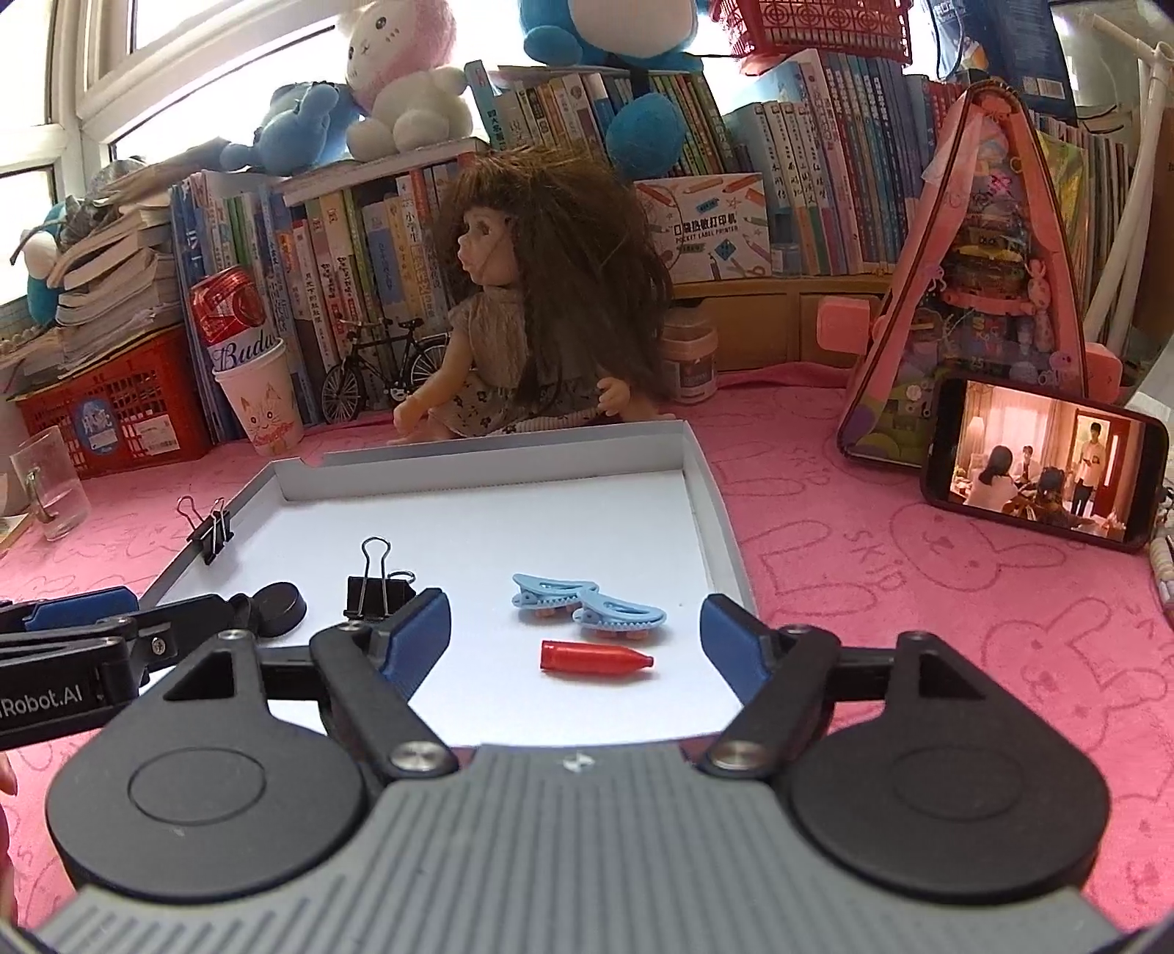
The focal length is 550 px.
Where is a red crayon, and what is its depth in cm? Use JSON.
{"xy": [560, 657], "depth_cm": 21.3}
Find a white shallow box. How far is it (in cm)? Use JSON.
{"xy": [621, 508], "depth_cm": 31.9}
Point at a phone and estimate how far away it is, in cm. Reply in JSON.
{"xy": [1021, 455], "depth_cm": 24.1}
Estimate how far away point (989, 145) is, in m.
0.199
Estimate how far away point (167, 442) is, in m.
0.503
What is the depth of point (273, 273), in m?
0.474
